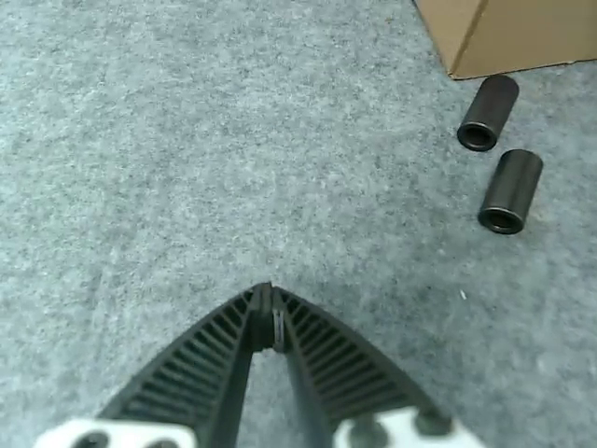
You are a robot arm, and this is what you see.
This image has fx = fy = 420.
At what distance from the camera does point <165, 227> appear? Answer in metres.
Roughly 0.185 metres from the viewpoint.

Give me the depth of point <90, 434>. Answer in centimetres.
That's 6.7 centimetres.

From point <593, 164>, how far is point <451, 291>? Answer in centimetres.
~9.8 centimetres

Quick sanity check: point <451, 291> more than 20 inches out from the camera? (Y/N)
N

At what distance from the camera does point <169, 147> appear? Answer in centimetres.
It's 20.2 centimetres away.

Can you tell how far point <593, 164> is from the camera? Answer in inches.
7.9 inches or so.

